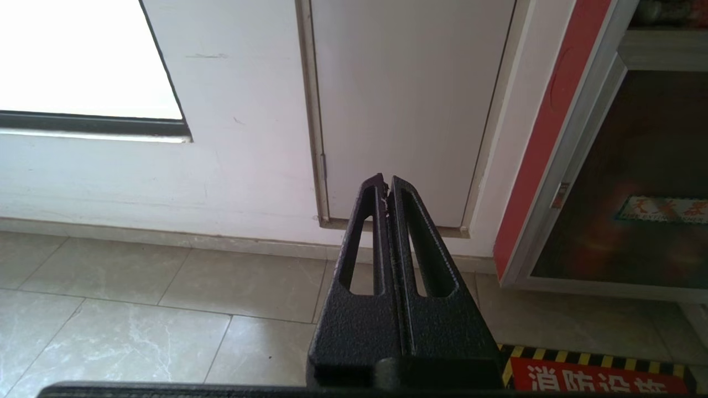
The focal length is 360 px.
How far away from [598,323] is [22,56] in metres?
2.147

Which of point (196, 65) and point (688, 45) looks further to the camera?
point (196, 65)

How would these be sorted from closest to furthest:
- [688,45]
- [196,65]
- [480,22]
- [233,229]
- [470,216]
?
[688,45], [480,22], [196,65], [470,216], [233,229]

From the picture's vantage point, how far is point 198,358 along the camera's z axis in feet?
3.961

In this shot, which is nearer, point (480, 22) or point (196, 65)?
point (480, 22)

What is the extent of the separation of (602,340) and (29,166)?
2222 millimetres

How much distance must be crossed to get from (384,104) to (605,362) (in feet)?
3.587

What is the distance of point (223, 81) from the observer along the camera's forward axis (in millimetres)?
1052

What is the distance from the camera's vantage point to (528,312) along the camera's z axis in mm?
1296

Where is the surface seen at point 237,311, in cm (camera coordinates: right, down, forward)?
(-43.9, 40.8, 133.3)

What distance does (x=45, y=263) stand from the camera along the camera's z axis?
153.1cm

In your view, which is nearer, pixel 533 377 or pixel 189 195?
pixel 533 377

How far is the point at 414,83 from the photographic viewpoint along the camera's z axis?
101.5cm

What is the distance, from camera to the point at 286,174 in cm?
125.2

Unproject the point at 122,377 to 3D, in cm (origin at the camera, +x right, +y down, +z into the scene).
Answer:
(-76.2, 57.8, 116.6)

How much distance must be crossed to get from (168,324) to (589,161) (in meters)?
1.433

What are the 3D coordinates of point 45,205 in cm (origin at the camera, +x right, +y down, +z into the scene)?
(-134.8, 1.8, 155.0)

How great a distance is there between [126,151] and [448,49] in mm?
1142

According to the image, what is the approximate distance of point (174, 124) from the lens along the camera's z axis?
124.2cm

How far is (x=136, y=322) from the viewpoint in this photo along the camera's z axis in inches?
51.78

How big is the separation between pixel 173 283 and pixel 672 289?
173.0cm

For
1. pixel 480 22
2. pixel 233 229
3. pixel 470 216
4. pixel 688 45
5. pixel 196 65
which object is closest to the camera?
pixel 688 45

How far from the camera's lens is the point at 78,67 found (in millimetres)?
1173
